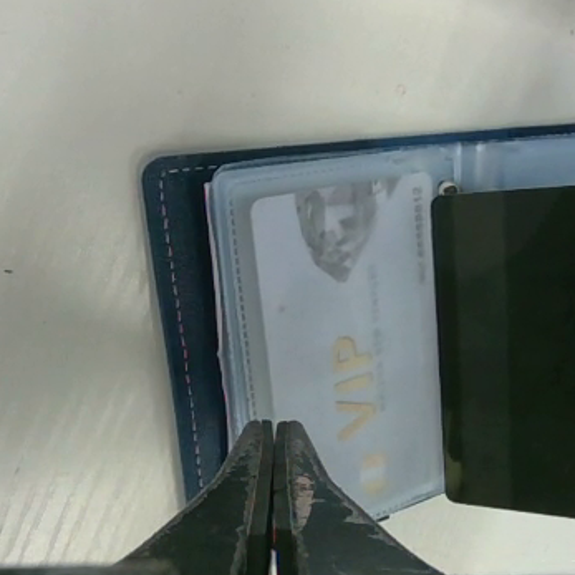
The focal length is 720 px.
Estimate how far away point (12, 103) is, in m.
0.14
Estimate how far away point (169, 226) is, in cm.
15.9
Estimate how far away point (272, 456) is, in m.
0.12
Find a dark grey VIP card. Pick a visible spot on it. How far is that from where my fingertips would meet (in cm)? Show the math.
Where the fingertips would meet: pixel (275, 440), depth ~ 14.9 cm
Dark grey VIP card: pixel (549, 256), depth ~ 17.3 cm
Forward = object depth - fingertip depth = 17.3 - 14.9 = 2.4 cm
Right of the fingertips ~ 6.6 cm
Down from the fingertips ~ -4.1 cm
Distance = sqrt(forward**2 + right**2 + down**2) = sqrt(2.4**2 + 6.6**2 + (-4.1)**2) = 8.1 cm
